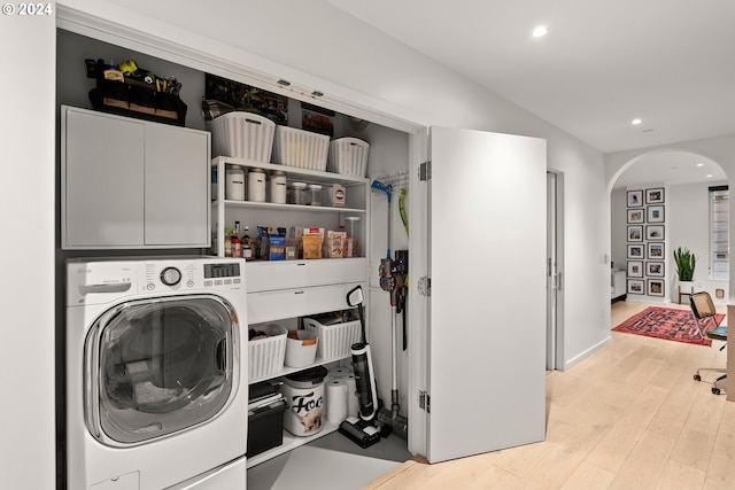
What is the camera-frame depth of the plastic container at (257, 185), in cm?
225.4
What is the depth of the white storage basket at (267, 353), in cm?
227.1
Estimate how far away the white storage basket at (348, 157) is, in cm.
270.9
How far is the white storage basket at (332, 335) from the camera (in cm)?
264.8
